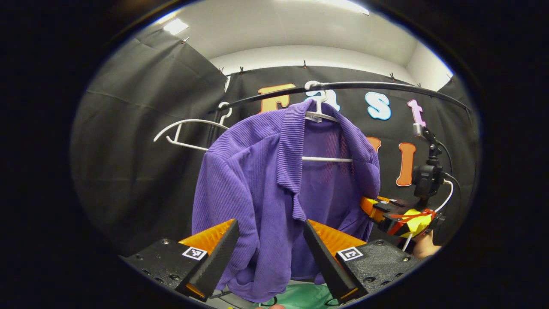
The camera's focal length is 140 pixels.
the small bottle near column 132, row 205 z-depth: No small bottle visible.
purple ribbed jacket (x, y): column 257, row 180
which farther pixel column 263, row 210 vs the dark rail near column 364, row 86: The dark rail near column 364, row 86.
